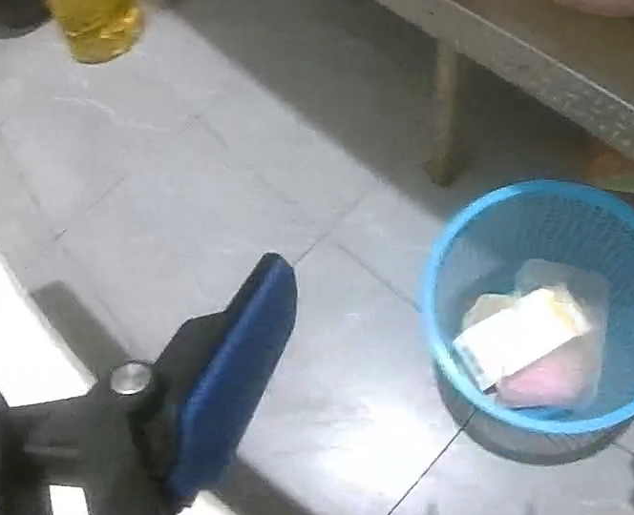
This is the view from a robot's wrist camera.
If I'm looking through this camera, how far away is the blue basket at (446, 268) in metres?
0.558 meters
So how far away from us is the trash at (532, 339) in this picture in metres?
0.636 meters
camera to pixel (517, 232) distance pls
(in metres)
0.612 meters
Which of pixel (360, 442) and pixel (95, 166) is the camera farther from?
Pixel (95, 166)
